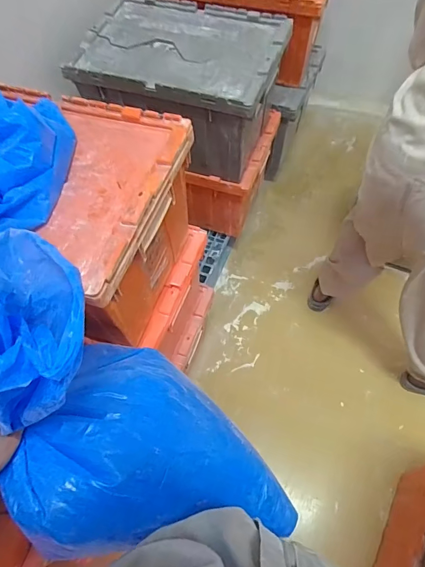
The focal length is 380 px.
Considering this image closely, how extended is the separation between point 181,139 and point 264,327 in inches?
39.21

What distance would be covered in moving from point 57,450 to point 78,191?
45.5 cm

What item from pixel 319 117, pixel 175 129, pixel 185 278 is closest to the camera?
pixel 175 129

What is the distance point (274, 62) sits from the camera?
1201mm

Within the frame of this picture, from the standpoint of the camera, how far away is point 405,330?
3.871ft

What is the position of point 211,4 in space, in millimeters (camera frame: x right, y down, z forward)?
(-3, -919, 1364)

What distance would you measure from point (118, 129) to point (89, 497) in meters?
0.668

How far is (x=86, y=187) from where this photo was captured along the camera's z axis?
2.297 feet

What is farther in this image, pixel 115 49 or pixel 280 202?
pixel 280 202

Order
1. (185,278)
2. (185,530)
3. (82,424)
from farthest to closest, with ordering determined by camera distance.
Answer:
(185,278), (82,424), (185,530)

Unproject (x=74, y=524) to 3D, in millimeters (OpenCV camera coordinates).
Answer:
(-154, 270, 392)

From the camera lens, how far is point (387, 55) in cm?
213.7

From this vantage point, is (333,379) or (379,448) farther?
(333,379)

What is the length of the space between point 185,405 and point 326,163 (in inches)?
71.54

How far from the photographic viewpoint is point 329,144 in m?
2.139

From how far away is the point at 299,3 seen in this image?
1.333 metres

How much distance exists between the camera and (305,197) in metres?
1.937

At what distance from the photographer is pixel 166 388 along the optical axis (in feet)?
1.745

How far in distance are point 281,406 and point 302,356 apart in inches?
8.61

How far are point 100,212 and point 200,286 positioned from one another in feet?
2.166

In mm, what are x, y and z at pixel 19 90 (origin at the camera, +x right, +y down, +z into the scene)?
(-415, -409, 856)

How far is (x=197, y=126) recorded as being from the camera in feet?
3.991

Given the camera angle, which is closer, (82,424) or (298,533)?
(82,424)
